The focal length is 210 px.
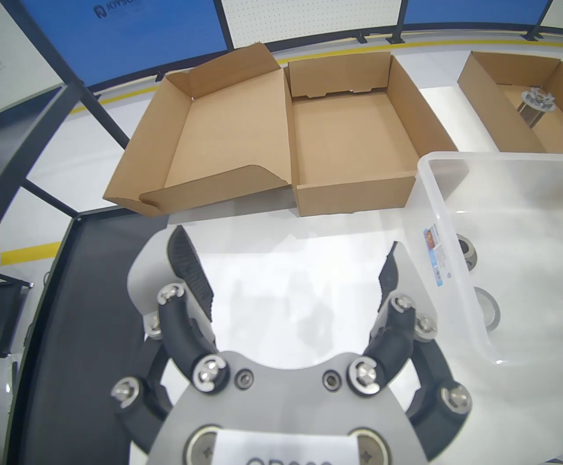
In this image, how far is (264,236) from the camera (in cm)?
29.4

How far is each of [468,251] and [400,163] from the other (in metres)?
0.158

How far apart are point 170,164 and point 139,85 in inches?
60.19

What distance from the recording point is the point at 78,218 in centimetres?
61.7

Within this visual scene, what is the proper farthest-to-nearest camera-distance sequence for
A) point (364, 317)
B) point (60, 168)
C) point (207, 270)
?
point (60, 168) → point (207, 270) → point (364, 317)

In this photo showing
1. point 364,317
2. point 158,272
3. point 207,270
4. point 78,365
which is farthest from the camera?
point 78,365

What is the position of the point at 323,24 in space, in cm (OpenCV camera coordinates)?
(26.9, -119.7, 112.7)

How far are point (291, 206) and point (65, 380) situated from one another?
596mm

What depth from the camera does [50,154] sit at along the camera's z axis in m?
1.083

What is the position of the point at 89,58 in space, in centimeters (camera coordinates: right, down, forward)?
(-113.6, -106.8, 114.9)

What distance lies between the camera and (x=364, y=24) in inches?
44.81

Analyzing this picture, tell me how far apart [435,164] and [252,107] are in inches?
10.91

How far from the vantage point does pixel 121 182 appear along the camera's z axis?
262 mm

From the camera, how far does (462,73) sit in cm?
37.1

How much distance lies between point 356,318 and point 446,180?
0.186m

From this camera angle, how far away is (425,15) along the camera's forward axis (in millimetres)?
1218

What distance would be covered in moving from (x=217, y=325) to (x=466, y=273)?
0.251 m

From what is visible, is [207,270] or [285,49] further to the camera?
[285,49]

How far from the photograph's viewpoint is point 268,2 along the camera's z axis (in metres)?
1.033

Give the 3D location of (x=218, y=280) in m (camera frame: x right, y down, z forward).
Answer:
(-0.075, 0.060, 0.273)

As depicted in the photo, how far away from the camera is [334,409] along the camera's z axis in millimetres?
54

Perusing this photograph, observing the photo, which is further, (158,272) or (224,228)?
(224,228)

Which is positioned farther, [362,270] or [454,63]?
[454,63]
